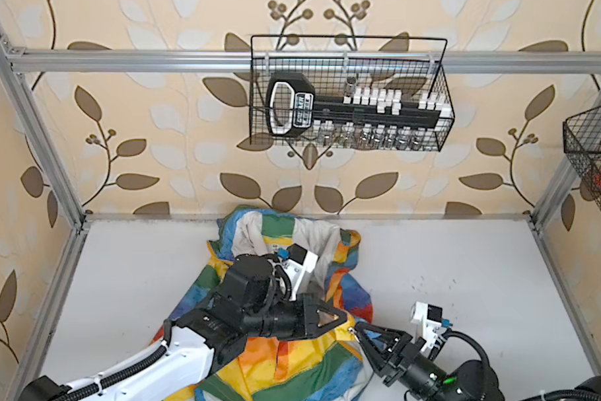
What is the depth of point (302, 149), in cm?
110.5
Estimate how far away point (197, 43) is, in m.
0.918
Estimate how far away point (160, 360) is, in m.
0.549
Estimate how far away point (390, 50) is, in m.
0.927
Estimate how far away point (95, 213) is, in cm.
126.5
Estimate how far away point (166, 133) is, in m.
1.077
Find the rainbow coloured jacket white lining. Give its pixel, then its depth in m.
(316, 384), 0.918 m
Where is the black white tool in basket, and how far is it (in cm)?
(292, 105), 84.4 cm
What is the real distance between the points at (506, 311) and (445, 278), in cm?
14.3
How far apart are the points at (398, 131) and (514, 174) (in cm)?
44.9
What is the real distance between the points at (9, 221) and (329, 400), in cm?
73.0
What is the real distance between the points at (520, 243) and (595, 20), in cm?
49.1
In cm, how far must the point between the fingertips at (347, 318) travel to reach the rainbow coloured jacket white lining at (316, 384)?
19.8
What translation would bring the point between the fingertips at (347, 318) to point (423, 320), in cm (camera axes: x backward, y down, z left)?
-0.8, 0.4, -12.4
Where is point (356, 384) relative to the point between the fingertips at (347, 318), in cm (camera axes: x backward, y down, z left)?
-11.4, 13.3, -3.3
